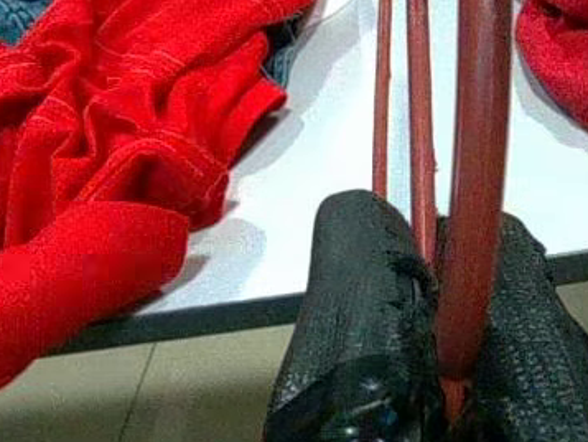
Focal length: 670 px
The camera's distance to the surface at [277, 263] comes out to 0.270 m.
The depth gap between the surface at [587, 246] and the farther surface at [56, 129] is 0.072 m.
The distance from the camera to the surface at [307, 20] exceeds that to the surface at [2, 210] by 0.170 m.
In camera coordinates, the surface at [206, 319] has a depth of 0.263 m.
Looking through the camera, the surface at [112, 249] is about 0.250 m away.
